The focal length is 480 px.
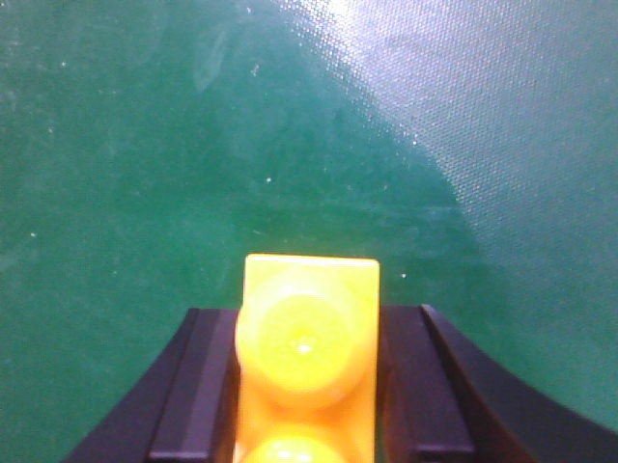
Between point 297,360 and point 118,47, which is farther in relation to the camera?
point 118,47

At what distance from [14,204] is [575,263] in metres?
0.186

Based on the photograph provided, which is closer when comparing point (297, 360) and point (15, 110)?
point (297, 360)

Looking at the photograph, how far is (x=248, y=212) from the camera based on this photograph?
0.524 ft

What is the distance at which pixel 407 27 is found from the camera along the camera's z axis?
0.528 feet

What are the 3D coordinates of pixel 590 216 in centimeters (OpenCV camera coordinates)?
(8.8, 0.0, 15.1)

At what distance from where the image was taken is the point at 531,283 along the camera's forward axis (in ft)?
0.495

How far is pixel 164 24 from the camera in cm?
16.8

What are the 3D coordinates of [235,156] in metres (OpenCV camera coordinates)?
(-0.025, -0.020, 0.162)

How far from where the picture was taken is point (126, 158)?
6.50 inches

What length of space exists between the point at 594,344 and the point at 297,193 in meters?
0.103

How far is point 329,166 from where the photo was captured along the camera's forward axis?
159 millimetres

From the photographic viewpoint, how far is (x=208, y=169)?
0.162 m

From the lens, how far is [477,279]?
152mm

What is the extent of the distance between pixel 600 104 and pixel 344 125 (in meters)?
0.081

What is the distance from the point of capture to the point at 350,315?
0.310 ft

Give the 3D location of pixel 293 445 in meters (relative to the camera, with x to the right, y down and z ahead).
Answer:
(-0.003, 0.045, 0.094)

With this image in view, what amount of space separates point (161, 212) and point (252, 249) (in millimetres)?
34

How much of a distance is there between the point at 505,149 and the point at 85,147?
0.141 m

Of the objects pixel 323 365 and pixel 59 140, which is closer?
pixel 323 365
